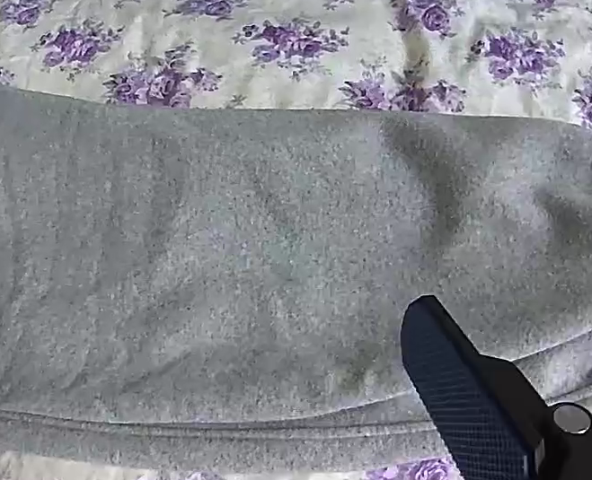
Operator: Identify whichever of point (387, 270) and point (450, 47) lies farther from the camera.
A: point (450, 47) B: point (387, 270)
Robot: A: point (450, 47)
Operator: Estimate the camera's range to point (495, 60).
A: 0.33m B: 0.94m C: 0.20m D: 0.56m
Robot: A: 0.33m
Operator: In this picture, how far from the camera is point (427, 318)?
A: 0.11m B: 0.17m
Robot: A: 0.11m
